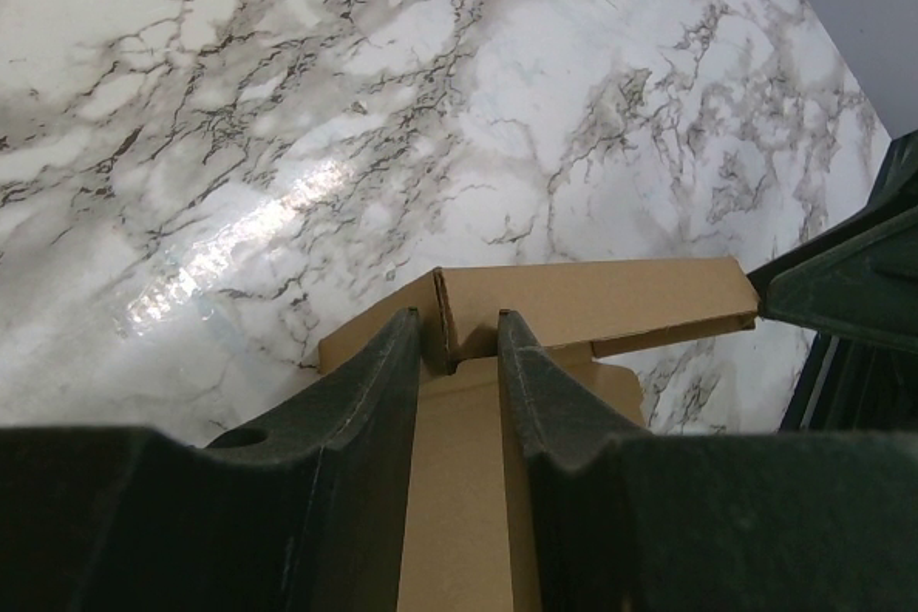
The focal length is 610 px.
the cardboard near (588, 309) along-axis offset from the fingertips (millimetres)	14
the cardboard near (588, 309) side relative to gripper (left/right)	right
